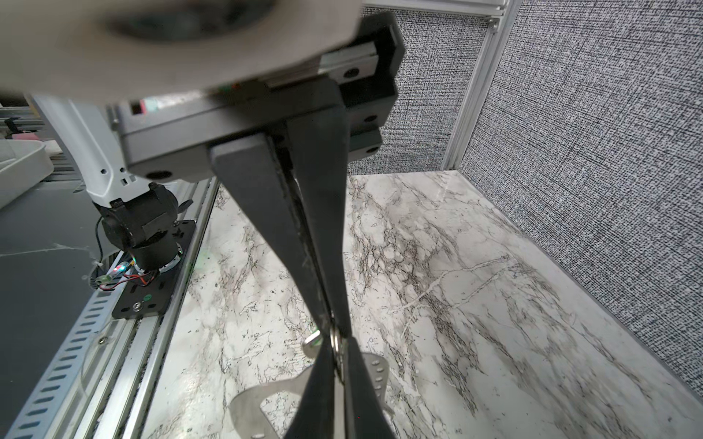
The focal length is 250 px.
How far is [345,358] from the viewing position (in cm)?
8.3

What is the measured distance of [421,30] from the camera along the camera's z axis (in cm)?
60.5

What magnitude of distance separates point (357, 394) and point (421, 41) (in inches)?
29.08

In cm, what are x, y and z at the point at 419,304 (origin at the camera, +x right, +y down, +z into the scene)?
(13.2, 14.9, 41.5)

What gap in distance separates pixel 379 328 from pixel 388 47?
0.371 m

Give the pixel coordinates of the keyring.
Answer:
(262, 399)

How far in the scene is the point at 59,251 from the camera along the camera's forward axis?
17.48 inches

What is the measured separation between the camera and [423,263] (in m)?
0.484

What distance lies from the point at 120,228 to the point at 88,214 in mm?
285

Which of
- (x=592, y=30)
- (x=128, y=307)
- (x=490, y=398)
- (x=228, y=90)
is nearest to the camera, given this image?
(x=228, y=90)

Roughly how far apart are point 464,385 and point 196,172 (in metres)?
0.397

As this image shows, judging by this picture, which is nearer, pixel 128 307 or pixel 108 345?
pixel 108 345

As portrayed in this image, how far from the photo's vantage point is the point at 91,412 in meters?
0.282

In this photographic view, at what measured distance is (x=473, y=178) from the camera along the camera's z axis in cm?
75.3

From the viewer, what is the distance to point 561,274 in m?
0.487

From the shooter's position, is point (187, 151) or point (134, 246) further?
point (134, 246)

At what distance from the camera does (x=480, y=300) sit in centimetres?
42.8

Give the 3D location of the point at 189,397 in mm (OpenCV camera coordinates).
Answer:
(-184, 213, 299)
